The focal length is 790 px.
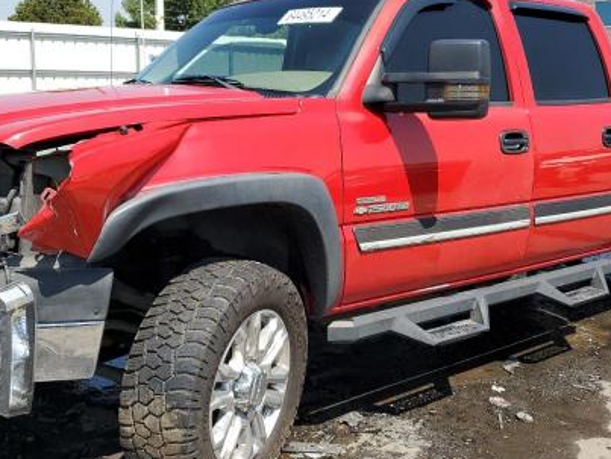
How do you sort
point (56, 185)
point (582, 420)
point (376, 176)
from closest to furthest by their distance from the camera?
point (56, 185), point (376, 176), point (582, 420)

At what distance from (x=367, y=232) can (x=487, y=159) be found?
0.83 metres

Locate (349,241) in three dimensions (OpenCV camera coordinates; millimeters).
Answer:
(181, 49, 3264)

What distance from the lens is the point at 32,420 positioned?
3777 mm

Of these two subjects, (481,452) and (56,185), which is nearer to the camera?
(56,185)

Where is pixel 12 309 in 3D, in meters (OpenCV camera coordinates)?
(-0.88, 0.24, 2.38)

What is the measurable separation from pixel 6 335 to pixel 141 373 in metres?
0.49

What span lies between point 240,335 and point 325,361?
5.91 ft

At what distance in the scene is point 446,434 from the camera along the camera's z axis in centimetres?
371

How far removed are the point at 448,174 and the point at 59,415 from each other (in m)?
2.17

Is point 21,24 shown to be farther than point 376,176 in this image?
Yes

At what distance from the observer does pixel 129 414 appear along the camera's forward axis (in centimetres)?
270

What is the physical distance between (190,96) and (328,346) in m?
2.27

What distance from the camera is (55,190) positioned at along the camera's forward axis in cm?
244

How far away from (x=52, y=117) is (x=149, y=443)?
113 cm

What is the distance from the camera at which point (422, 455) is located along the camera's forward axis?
138 inches

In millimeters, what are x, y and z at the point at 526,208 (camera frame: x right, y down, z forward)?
(1128, -109, 4051)

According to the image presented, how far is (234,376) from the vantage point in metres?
2.93

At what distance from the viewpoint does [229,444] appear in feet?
9.62

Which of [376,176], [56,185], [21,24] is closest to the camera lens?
[56,185]

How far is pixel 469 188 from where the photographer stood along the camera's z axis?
146 inches

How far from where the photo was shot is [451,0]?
3.89m

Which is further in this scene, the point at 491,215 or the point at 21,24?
the point at 21,24
